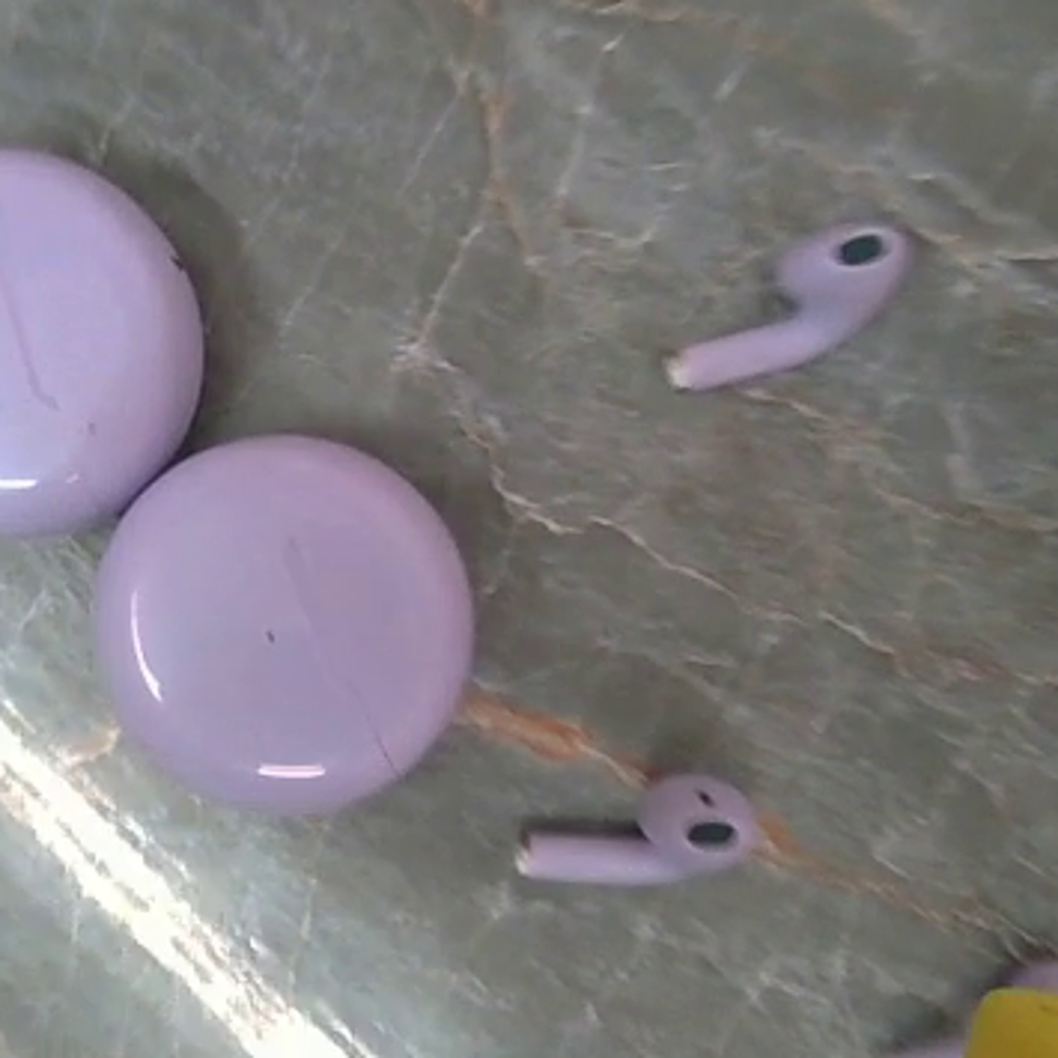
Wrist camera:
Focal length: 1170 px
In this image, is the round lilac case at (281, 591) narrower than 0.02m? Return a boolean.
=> false
